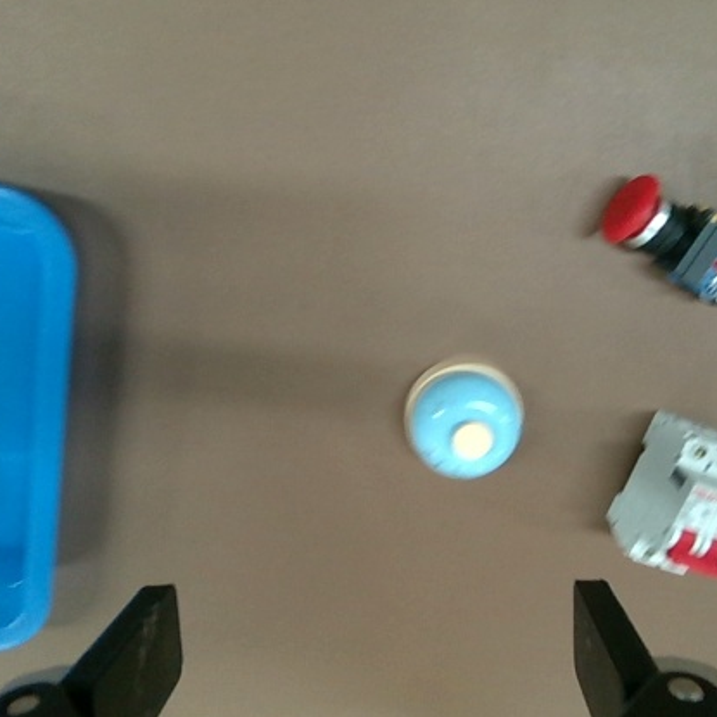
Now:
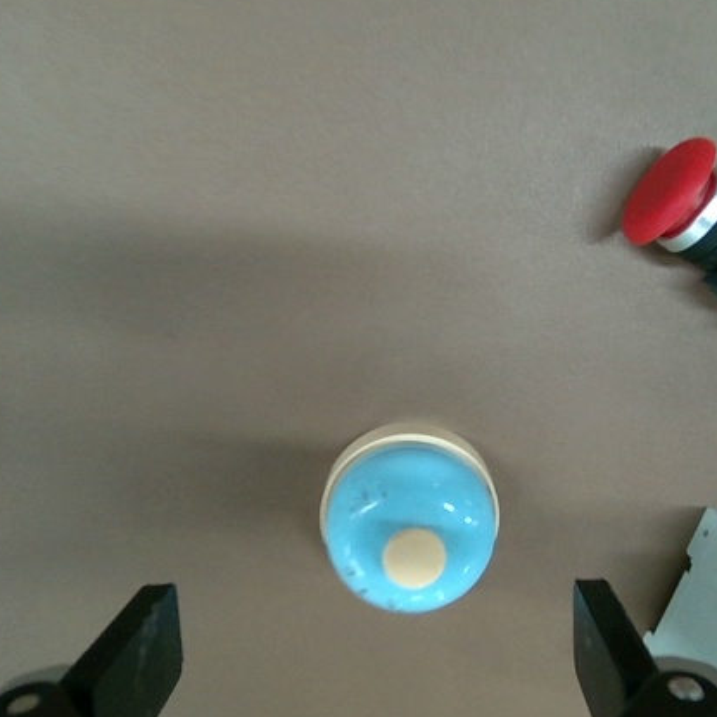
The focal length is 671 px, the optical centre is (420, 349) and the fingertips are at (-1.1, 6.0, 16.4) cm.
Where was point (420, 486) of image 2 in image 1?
[472, 398]
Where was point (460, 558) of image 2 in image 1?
[500, 442]
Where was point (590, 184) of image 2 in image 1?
[580, 200]
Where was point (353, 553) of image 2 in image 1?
[430, 441]
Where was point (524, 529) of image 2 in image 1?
[537, 426]
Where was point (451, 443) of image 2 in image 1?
[491, 370]
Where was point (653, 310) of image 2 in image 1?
[621, 282]
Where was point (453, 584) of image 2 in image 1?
[495, 458]
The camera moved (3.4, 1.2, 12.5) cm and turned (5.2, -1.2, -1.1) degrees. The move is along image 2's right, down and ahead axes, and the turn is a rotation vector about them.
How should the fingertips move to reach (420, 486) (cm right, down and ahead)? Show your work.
In image 1: (472, 398)
Lens distortion: small
With the camera's turn undone = (472, 398) rotated by (-5.2, 1.2, 1.1) degrees = (485, 461)
Parallax in x = 485 - 420 = 65 px
Pixels from centre = 485 - 420 = 65 px
Depth = (focal length * move right - pixels from centre * move ahead) / parallax = (671 * 3.4 - 65 * 12.5) / 65 = (2281.4 - 812.5) / 65 = 1468.9 / 65 = 22.6 cm
Right of the camera = (x - centre x) * depth / focal length = (420 - 420) * 22.6 / 671 = 0.0 cm
Down from the camera = (y - centre y) * depth / focal length = (486 - 349) * 22.6 / 671 = 4.6 cm
From the fingertips = (right, down, depth) - fingertips = (0.0, 4.6, 22.6) - (-1.1, 6.0, 16.4) = (1.1, -1.4, 6.2) cm
Between the fingers? no
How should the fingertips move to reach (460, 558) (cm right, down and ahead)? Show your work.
In image 1: (500, 442)
Lens distortion: small
With the camera's turn undone = (500, 442) rotated by (-5.2, 1.2, 1.1) degrees = (513, 507)
Parallax in x = 513 - 460 = 53 px
Pixels from centre = 513 - 420 = 93 px
Depth = (focal length * move right - pixels from centre * move ahead) / parallax = (671 * 3.4 - 93 * 12.5) / 53 = (2281.4 - 1162.5) / 53 = 1118.9 / 53 = 21.1 cm
Right of the camera = (x - centre x) * depth / focal length = (460 - 420) * 21.1 / 671 = 1.3 cm
Down from the camera = (y - centre y) * depth / focal length = (558 - 349) * 21.1 / 671 = 6.6 cm
From the fingertips = (right, down, depth) - fingertips = (1.3, 6.6, 21.1) - (-1.1, 6.0, 16.4) = (2.4, 0.6, 4.7) cm
Between the fingers? no
